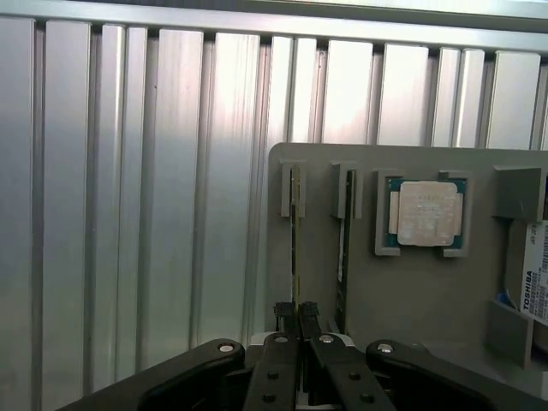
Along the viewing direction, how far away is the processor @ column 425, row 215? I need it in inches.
8.8 inches

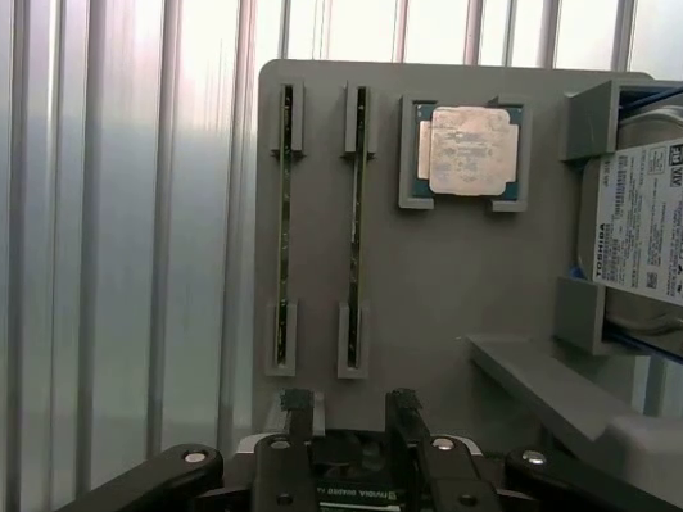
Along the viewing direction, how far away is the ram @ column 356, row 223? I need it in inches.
10.0 inches

